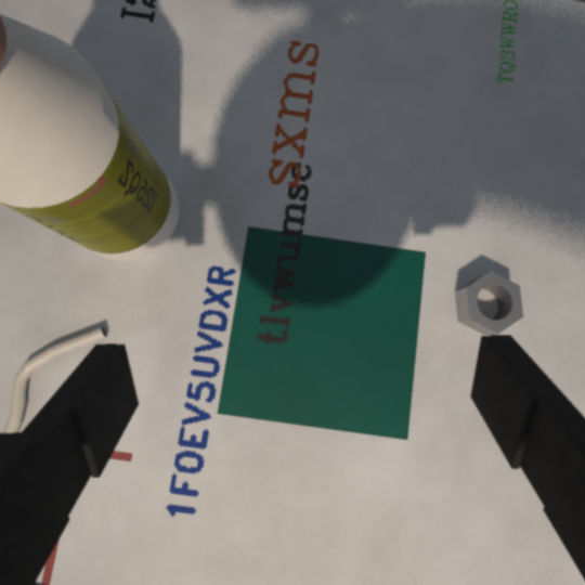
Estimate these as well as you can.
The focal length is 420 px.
the 3d offset from hand to the bottle in hand frame
Answer: The gripper-frame move from the fingertips to the bottle is 7.0 centimetres to the left, 6.0 centimetres up and 2.3 centimetres forward.
what in-plane offset gets the end effector aligned with the spot at pixel (x=268, y=21) in the wrist cam view
Answer: The lateral and vertical move bringing the gripper in line with the spot at pixel (x=268, y=21) is 1.8 centimetres to the left and 10.6 centimetres up.
Side offset from my fingertips to the nut?
Answer: Laterally, the nut lies away from the gripper tips by 9.7 centimetres to the right.
In gripper-forward terms, how far away is the spot at pixel (x=451, y=346) from the tips?
Answer: The approach depth from the fingertips to the spot at pixel (x=451, y=346) is about 8.0 centimetres.
Is the spot at pixel (x=451, y=346) within 5 centimetres of the gripper's line of approach? (yes/no)
Answer: no
